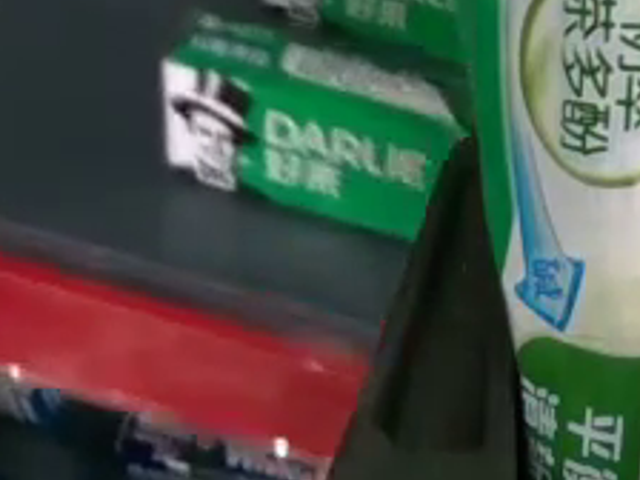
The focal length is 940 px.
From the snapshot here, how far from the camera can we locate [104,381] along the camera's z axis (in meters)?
0.32

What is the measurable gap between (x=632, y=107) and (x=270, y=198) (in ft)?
0.86

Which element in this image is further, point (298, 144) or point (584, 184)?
point (298, 144)

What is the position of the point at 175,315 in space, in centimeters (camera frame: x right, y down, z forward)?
(-4.3, 2.3, 30.6)

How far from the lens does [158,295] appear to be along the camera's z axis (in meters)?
0.31

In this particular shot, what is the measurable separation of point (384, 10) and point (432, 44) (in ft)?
0.08

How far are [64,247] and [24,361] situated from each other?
4.6cm

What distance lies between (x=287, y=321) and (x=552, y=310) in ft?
0.75

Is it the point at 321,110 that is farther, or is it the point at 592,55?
the point at 321,110

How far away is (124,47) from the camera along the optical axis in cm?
36.0

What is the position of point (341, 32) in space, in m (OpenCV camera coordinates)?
(0.009, -0.083, 0.378)

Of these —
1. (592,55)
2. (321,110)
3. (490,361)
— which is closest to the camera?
(592,55)

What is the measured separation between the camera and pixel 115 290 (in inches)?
12.31

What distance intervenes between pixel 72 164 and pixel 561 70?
0.28 metres

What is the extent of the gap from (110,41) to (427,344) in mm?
298

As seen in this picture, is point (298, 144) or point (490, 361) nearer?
point (490, 361)

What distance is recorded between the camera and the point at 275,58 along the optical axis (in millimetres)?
299

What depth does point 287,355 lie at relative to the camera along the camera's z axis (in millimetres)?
298

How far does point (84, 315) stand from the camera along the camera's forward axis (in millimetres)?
314

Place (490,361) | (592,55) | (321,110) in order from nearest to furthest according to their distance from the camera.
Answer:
(592,55), (490,361), (321,110)

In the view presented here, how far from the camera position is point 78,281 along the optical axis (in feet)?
1.03

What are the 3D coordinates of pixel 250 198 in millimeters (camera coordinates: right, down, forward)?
(-22, -14, 317)

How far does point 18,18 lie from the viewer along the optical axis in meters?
0.37
